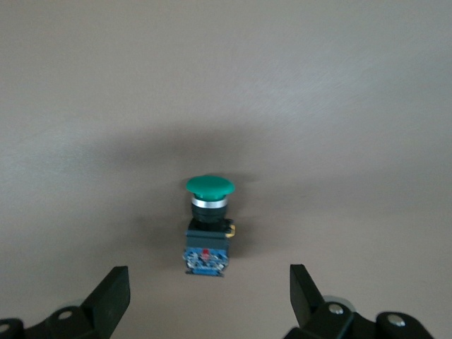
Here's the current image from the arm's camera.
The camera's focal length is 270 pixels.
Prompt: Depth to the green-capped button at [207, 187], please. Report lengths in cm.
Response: Maybe 21.5 cm.

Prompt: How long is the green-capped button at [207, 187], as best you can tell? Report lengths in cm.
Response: Somewhere around 3.7 cm.

